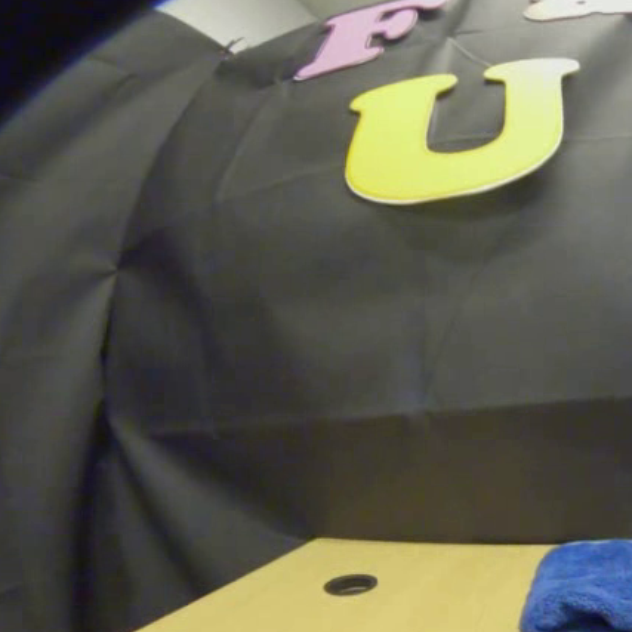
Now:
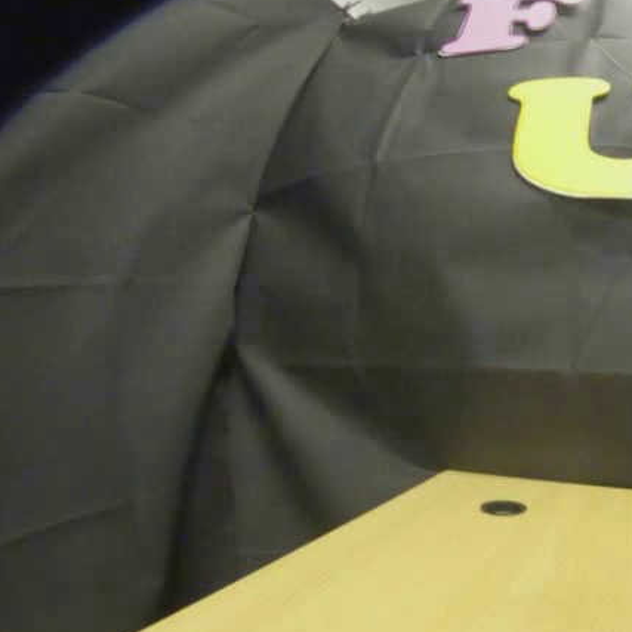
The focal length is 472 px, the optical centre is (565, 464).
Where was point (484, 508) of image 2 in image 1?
[330, 586]
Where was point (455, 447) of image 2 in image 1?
[320, 511]
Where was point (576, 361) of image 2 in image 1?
[425, 398]
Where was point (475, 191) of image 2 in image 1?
[309, 217]
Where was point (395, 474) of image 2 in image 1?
[265, 544]
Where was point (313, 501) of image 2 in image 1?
[193, 574]
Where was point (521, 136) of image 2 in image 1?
[356, 148]
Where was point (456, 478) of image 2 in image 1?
[322, 547]
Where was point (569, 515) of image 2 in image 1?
[426, 588]
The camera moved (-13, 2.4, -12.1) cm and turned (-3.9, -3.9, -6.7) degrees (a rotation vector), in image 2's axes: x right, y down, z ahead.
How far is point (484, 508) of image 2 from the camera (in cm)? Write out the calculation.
Same point in image 1: (330, 586)
Lens distortion: too large to triangulate
Estimated depth ≈ 58.6 cm
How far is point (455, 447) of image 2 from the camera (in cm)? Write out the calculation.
Same point in image 1: (320, 511)
Lens distortion: too large to triangulate
Estimated depth ≈ 72.6 cm
